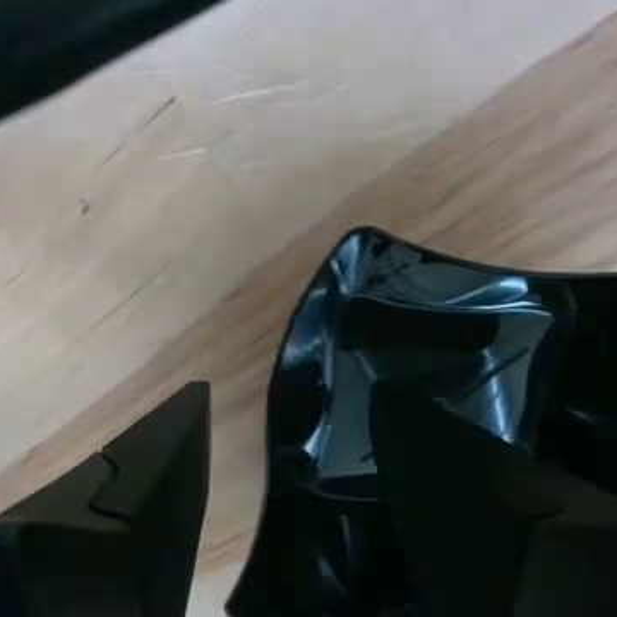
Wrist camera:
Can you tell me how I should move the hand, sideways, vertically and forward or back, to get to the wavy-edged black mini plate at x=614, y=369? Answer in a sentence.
Head 61 mm right, 10 mm up and 1 mm back.
